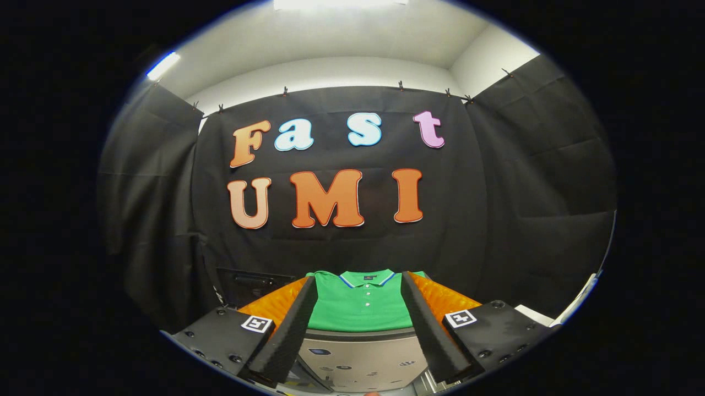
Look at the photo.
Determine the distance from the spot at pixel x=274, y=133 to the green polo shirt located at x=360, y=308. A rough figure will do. Around 1117 mm.
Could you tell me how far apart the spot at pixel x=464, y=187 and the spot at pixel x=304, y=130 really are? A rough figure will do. ~1071 mm
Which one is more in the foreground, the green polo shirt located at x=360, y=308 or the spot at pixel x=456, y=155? That's the green polo shirt located at x=360, y=308.
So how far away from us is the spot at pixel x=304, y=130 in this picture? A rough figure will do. 965 mm.
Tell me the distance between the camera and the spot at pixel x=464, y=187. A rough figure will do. Looks like 971 mm.
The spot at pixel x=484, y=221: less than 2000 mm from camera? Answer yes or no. Yes.
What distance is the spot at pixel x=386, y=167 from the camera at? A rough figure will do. Depth: 960 mm.
